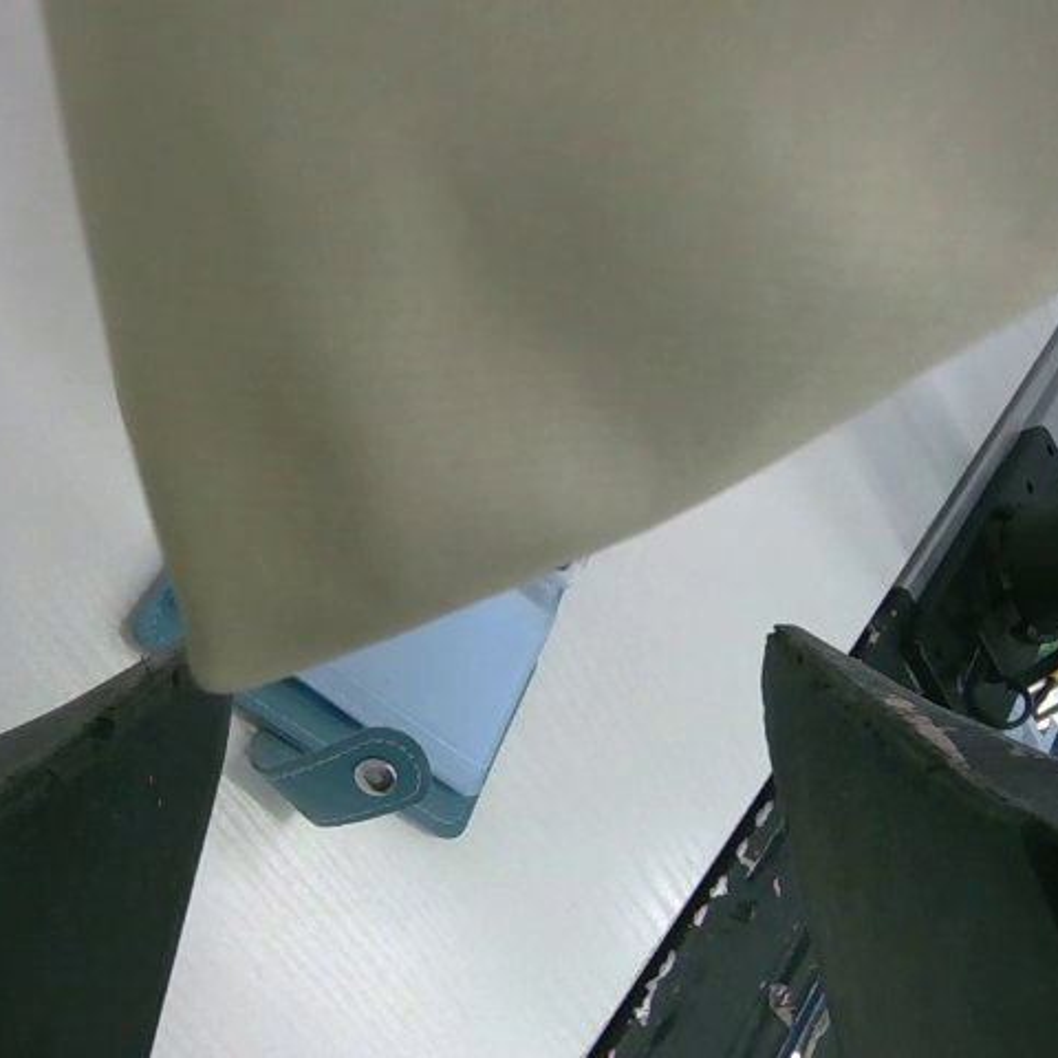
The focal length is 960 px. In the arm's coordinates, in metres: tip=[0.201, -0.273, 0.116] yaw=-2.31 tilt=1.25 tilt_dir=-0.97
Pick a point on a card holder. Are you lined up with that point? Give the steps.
Card holder: pixel (411, 759)
Spot straight below the gripper: (262, 710)
Offset right in the picture ≈ 0.021 m
Offset up in the picture ≈ -0.012 m
Picture right, in the arm's axes = (cos(yaw), sin(yaw)) = (cos(-2.31), sin(-2.31)) = (-0.674, -0.739)
Picture up, in the arm's axes = (-sin(yaw), cos(yaw)) = (0.739, -0.674)
Move = offset right × picture right + offset up × picture up = 0.021 × (-0.674, -0.739) + (-0.012) × (0.739, -0.674) = (-0.023, -0.007) m
Goal = tip + move = (0.201, -0.273) + (-0.023, -0.007) = (0.178, -0.280) m
Length of the move = √((-0.023)² + (-0.007)²) = 0.024 m
Lined up (within 0.02 m)? 0.024 ≥ 0.02, so no
